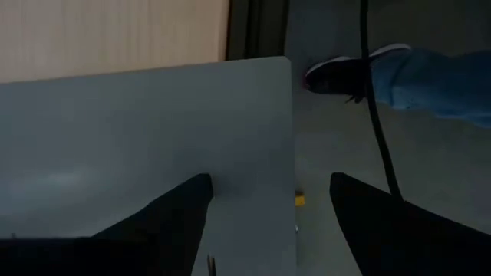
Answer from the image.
How far away along the pointing direction is the grey divider sheet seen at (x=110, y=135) from the gripper fingertips?
Roughly 0.8 centimeters.
My fingers vs the grey divider sheet: how far apart, left to right?
Left: 7.2 centimeters.
Relative to the claw's center line in the wrist camera, how far up or down is the grey divider sheet?
Up: 2.0 centimeters.
